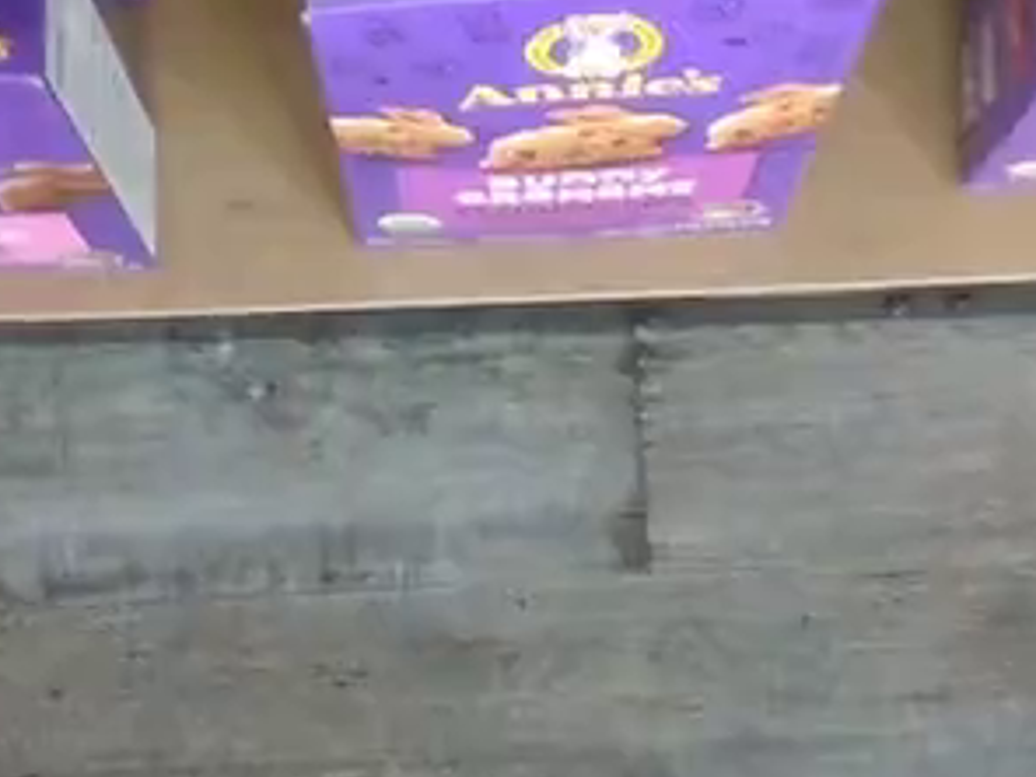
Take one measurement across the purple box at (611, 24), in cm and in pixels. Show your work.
Real size: about 13.6 cm
Endpoints: (318, 46), (880, 5)
Apparent size = sqrt((880 - 318)^2 + (46 - 5)^2) = 563 px
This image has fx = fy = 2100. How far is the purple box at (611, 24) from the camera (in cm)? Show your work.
Depth = focal length * real size / apparent size = 2100 * 13.6 / 563 = 50.7 cm
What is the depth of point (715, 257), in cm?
69.0
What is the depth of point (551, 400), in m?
0.76
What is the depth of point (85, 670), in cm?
74.9
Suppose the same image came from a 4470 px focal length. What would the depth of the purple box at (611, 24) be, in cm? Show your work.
Depth = focal length * real size / apparent size = 4470 * 13.6 / 563 = 108.0 cm
